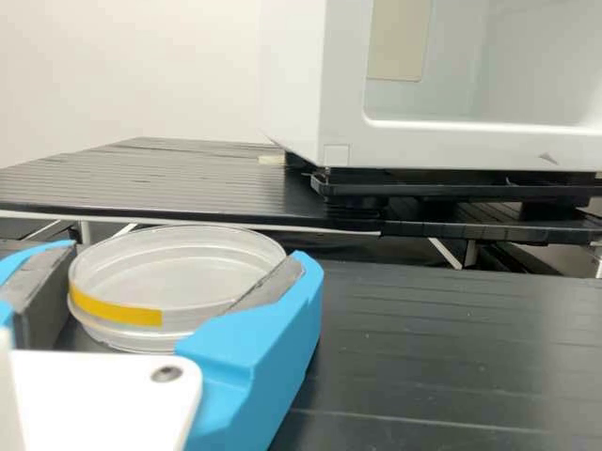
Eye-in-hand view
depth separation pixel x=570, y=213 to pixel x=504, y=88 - 0.148 meters
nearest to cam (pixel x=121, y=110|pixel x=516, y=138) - Pixel x=516, y=138
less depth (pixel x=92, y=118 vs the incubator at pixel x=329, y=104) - The incubator at pixel x=329, y=104
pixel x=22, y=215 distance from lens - 0.410 meters
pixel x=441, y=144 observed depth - 0.393 meters
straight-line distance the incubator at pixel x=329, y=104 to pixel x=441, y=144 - 0.113 meters
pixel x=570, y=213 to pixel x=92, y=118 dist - 1.000 meters
